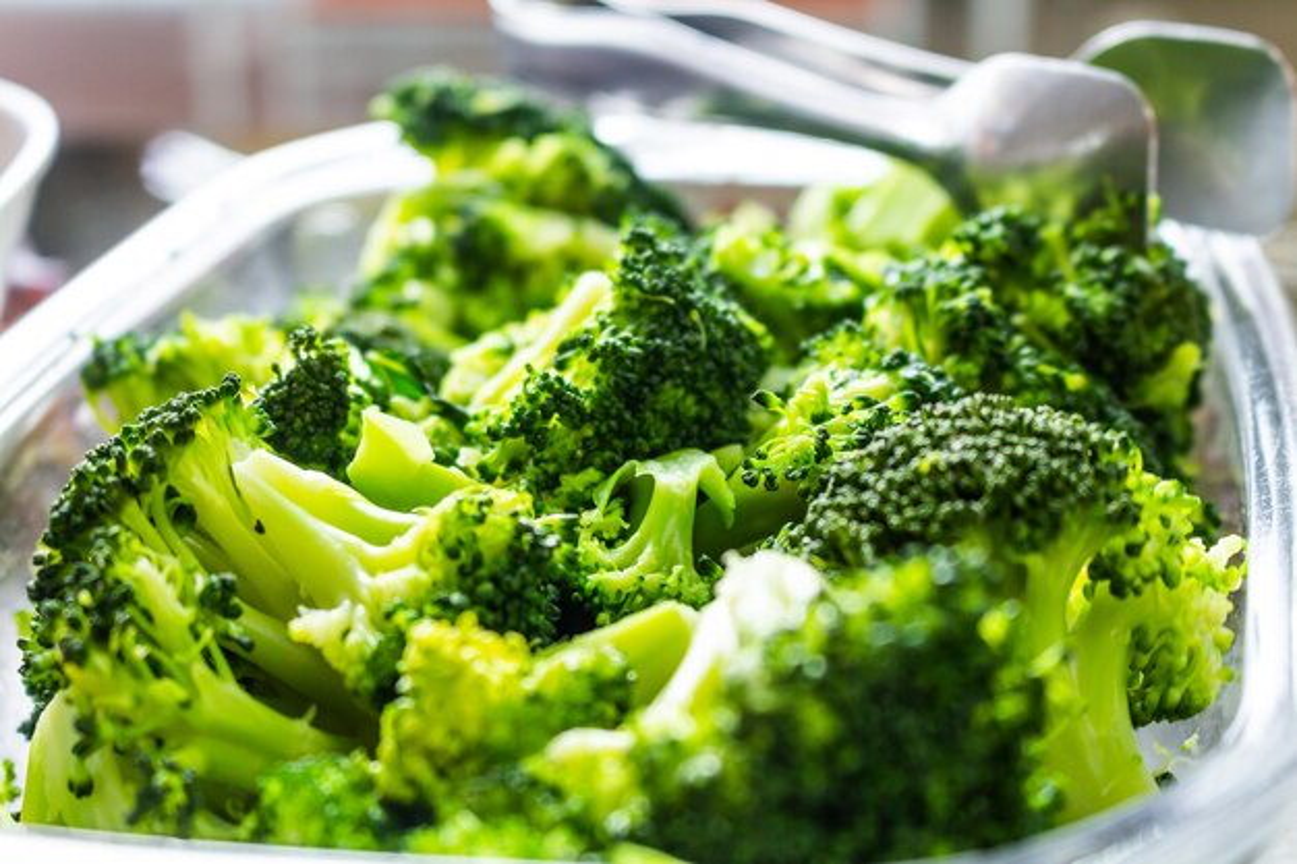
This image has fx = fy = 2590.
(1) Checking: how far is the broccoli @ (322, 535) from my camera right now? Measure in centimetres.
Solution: Close to 32.9 centimetres.
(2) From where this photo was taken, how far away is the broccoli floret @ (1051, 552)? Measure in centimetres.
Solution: Somewhere near 31.3 centimetres.
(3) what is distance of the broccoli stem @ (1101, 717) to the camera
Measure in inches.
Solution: Maybe 12.7 inches.
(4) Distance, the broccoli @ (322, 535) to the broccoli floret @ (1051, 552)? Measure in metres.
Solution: About 0.092 metres, straight-line.
